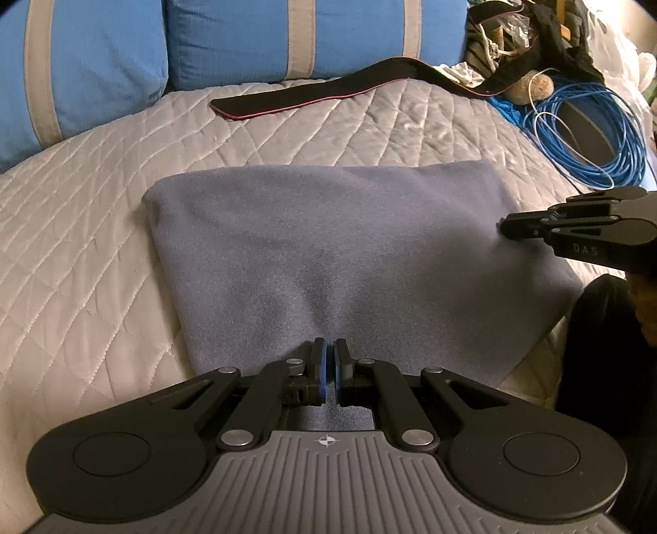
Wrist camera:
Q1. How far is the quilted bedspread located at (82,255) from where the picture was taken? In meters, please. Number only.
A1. 0.196

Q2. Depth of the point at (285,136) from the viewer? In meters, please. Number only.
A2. 0.330

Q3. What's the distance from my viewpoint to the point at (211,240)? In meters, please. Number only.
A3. 0.183

